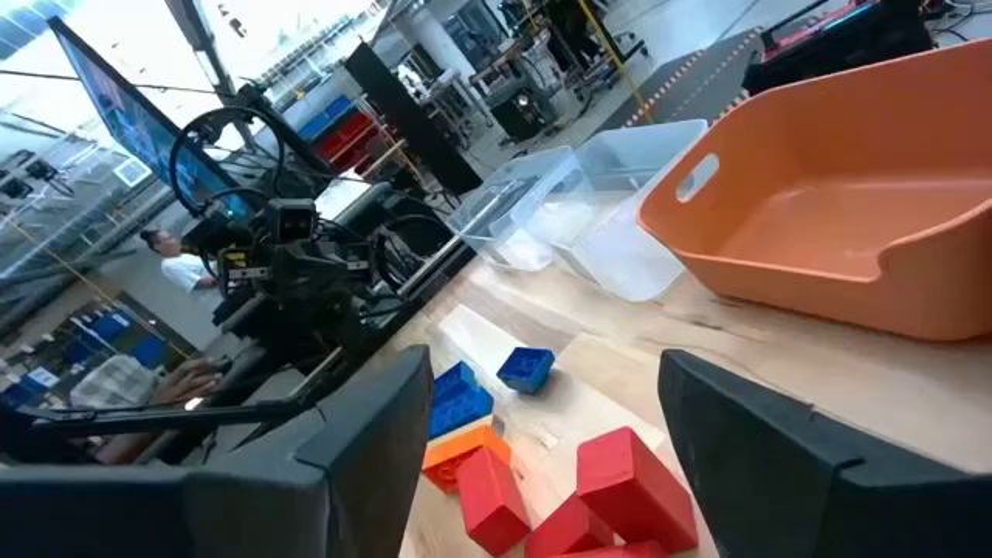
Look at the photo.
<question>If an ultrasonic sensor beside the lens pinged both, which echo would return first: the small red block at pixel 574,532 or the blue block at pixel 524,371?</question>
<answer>the small red block</answer>
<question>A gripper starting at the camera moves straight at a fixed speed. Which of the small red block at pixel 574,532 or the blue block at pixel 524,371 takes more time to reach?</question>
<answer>the blue block</answer>
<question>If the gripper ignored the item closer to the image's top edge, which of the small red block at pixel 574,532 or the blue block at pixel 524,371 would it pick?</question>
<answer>the small red block</answer>
